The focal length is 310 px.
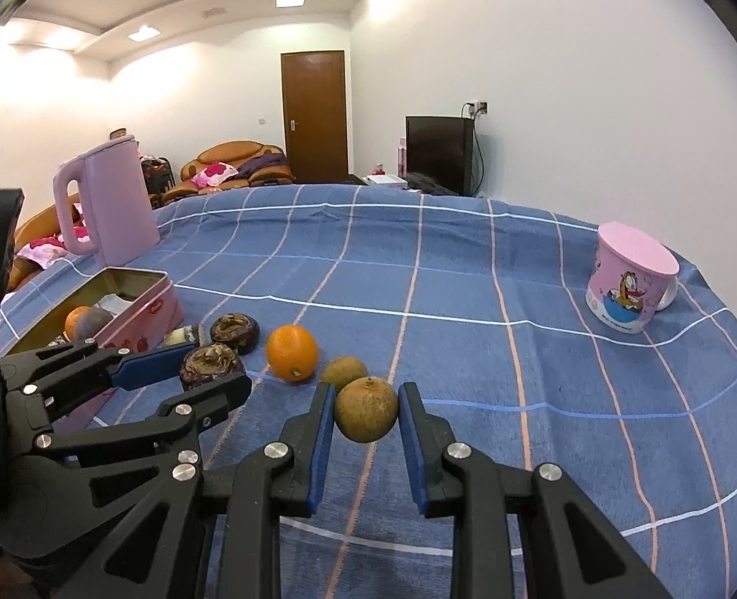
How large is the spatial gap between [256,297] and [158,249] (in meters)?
0.288

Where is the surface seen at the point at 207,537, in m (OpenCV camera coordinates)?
(-0.040, 0.059, 0.051)

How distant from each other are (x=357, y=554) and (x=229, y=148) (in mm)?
4160

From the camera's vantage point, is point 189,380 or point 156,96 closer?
point 189,380

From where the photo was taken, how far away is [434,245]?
1.162 ft

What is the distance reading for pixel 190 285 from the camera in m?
0.316

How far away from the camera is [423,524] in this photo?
11.6 centimetres

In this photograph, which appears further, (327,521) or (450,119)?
(450,119)

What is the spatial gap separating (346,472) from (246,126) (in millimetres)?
4410

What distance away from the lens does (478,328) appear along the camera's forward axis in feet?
0.791

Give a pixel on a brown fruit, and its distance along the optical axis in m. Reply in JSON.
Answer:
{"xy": [366, 408], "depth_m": 0.106}

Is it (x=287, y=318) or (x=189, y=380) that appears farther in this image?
(x=287, y=318)

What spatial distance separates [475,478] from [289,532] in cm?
10.6

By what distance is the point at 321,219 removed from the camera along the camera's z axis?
15.44 inches

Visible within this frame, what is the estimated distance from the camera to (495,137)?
4.291 ft

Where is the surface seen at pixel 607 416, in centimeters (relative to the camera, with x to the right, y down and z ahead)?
(16.9, 8.0, 15.6)

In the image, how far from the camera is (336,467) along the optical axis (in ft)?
0.479

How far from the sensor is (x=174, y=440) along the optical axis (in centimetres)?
8.5
